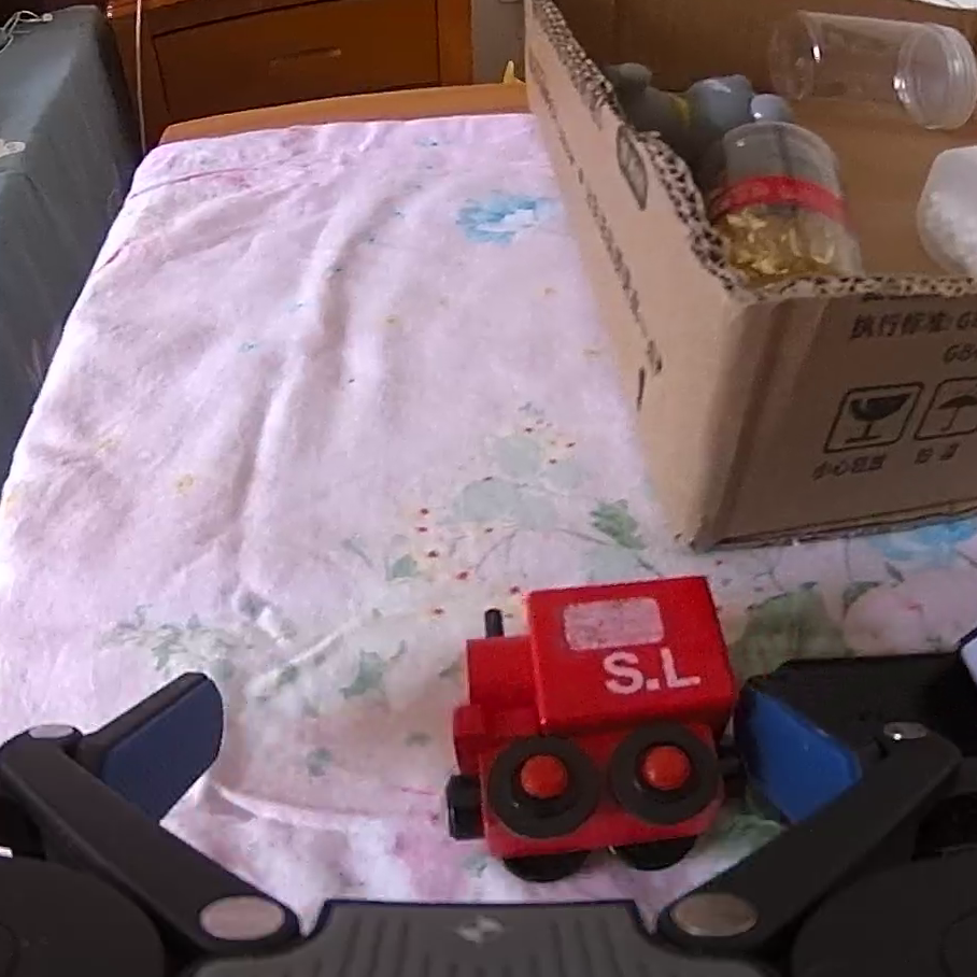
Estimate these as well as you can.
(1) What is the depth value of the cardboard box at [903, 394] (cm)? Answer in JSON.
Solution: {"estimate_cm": 15}
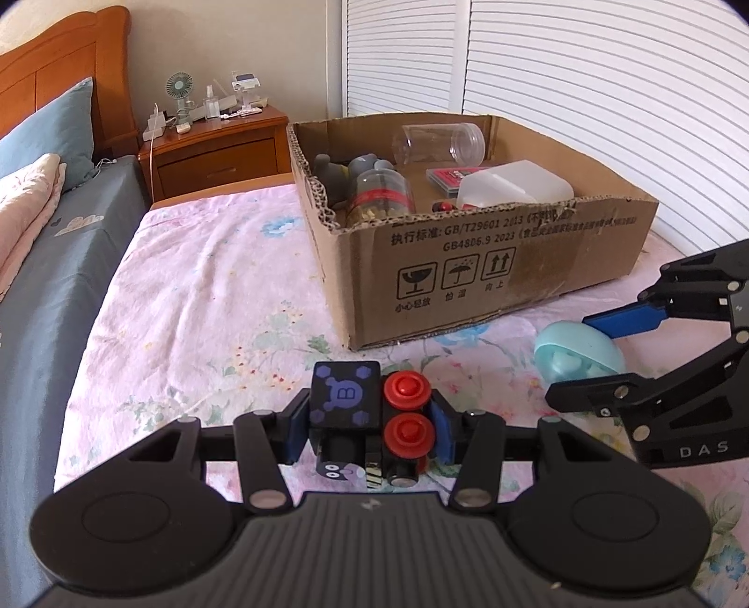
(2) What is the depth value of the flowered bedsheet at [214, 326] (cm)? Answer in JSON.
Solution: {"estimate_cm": 21}
